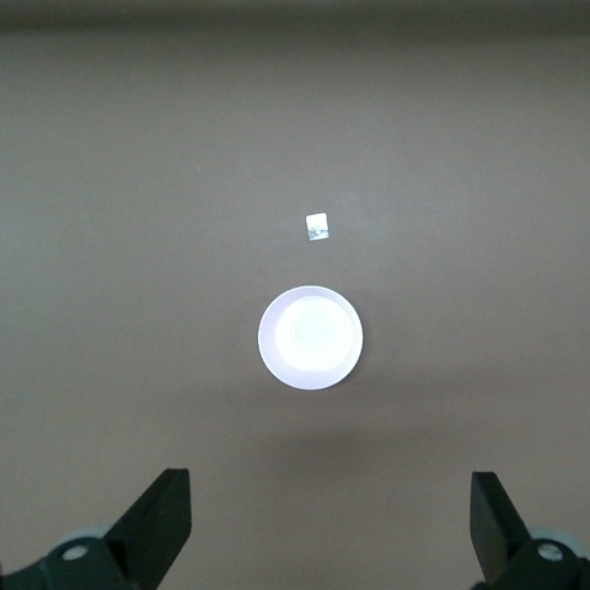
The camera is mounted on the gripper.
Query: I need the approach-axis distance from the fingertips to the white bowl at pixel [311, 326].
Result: About 424 millimetres.
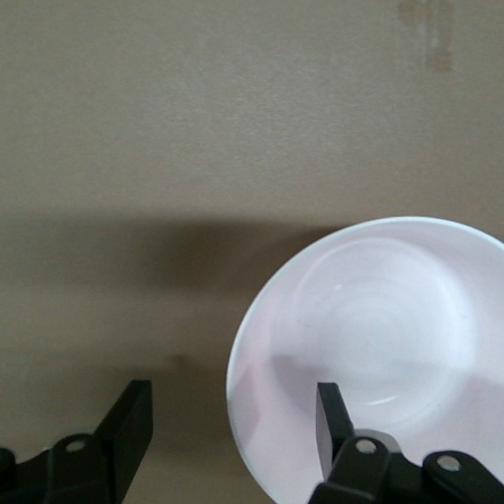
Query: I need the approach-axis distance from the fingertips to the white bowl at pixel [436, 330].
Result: About 31 millimetres.
